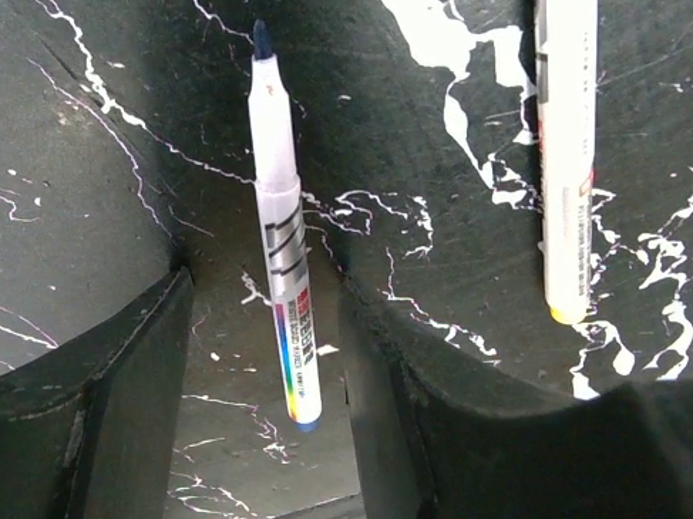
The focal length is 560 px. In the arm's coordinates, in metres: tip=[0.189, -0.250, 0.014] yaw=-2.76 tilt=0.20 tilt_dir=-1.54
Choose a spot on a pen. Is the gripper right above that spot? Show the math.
Pen: pixel (282, 287)
Where the gripper would land: (262, 276)
Offset right in the image ~ 0.005 m
Offset up in the image ~ 0.007 m
Image right, in the arm's axes = (cos(yaw), sin(yaw)) = (cos(-2.76), sin(-2.76)) = (-0.928, -0.372)
Image up, in the arm's axes = (-sin(yaw), cos(yaw)) = (0.372, -0.928)
Move = offset right * image right + offset up * image up = 0.005 * (-0.928, -0.372) + 0.007 * (0.372, -0.928) = (-0.002, -0.008) m
Target = tip + move = (0.189, -0.250) + (-0.002, -0.008) = (0.187, -0.258) m
Distance to move = sqrt((-0.002)**2 + (-0.008)**2) = 0.008 m
Lined up (within 0.02 m)? 0.008 < 0.02, so yes
